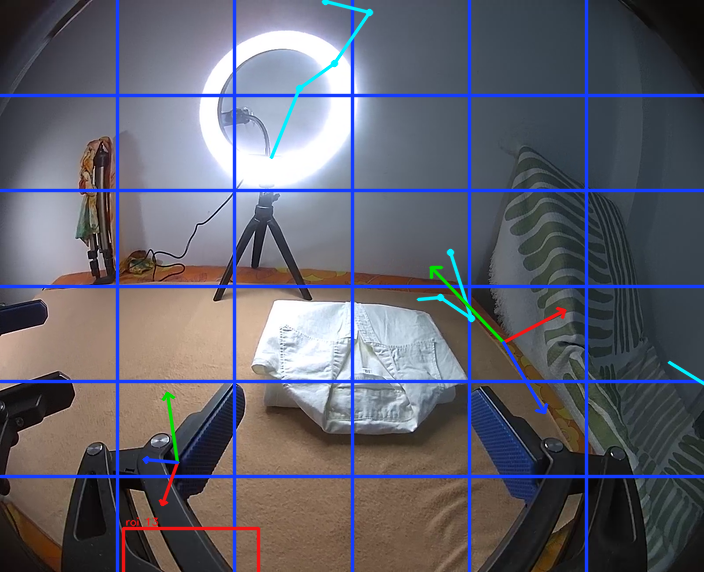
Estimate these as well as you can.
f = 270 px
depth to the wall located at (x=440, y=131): 48.0 centimetres
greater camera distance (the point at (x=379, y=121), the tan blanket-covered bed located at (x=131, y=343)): the point at (x=379, y=121)
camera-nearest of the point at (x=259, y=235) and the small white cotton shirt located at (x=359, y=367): the small white cotton shirt located at (x=359, y=367)
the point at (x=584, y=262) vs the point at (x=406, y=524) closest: the point at (x=406, y=524)
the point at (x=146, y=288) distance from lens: 42.6 centimetres
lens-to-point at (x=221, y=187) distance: 44.8 centimetres
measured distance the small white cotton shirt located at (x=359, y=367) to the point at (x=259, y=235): 33.3 centimetres
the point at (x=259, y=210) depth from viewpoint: 42.5 centimetres
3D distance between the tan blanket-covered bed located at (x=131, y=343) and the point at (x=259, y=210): 31.0 centimetres
